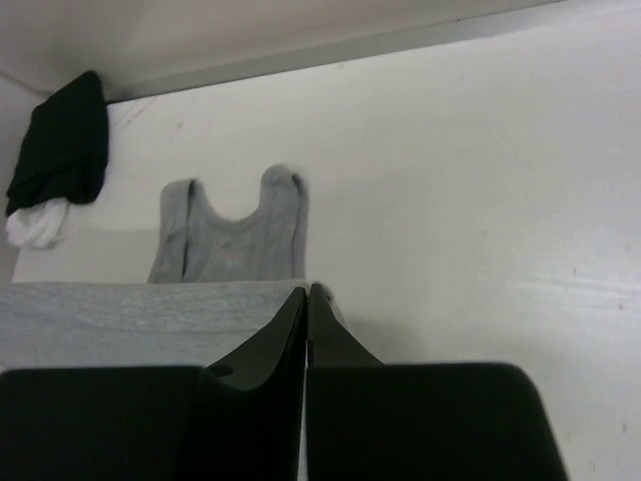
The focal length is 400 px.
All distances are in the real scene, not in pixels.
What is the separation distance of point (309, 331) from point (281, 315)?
0.016 meters

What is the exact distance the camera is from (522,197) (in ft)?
0.914

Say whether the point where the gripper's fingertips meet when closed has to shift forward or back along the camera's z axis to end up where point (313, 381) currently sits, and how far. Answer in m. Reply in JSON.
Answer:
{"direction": "back", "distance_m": 0.116}

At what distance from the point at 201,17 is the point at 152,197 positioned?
0.674 ft

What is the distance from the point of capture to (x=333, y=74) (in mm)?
378

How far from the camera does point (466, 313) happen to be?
0.922ft

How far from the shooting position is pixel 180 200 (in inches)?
17.42

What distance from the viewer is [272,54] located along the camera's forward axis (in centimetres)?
41.9

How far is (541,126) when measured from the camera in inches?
11.10

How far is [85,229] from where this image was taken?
20.53 inches

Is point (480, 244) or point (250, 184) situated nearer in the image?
point (480, 244)

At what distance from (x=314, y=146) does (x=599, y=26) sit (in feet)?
0.766

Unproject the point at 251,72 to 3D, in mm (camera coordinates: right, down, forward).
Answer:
(-77, -188, 430)

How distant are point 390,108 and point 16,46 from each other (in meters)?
0.493

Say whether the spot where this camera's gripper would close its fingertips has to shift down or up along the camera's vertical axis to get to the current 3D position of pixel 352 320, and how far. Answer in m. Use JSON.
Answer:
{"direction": "down", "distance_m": 0.042}

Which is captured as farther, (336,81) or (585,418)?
(336,81)

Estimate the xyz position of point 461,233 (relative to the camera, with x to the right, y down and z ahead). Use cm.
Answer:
(10.4, -0.7, 29.4)

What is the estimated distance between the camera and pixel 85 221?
0.525 metres

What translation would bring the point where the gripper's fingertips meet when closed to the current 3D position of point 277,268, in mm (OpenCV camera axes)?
(-36, 3, 214)

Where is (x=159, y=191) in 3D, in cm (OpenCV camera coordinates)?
(-19.2, -6.2, 46.4)

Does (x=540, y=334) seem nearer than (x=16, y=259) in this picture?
Yes

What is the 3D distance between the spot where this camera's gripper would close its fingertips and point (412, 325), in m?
0.170

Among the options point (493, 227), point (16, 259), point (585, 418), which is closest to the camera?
point (585, 418)

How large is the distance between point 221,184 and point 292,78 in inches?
5.19

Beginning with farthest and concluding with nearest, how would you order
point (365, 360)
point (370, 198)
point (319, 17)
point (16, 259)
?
1. point (16, 259)
2. point (319, 17)
3. point (370, 198)
4. point (365, 360)

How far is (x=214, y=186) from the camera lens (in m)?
0.422

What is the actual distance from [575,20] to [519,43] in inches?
1.49
